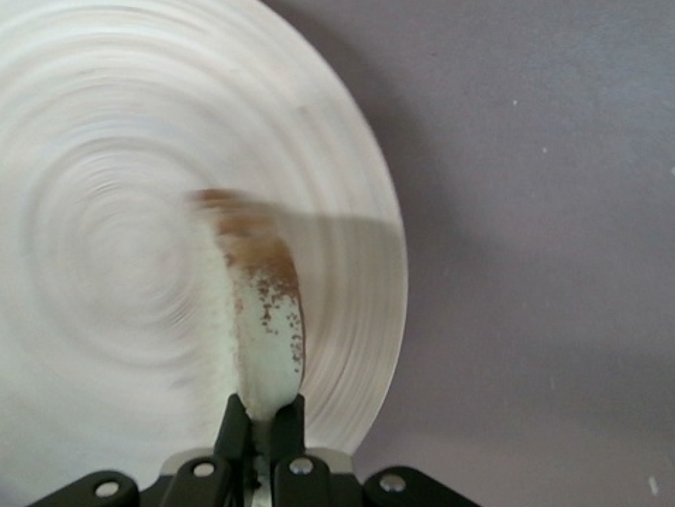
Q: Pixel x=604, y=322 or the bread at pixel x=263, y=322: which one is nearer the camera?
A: bread at pixel x=263, y=322
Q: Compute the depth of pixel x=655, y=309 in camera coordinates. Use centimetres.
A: 26.1
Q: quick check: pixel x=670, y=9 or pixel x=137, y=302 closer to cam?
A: pixel x=670, y=9
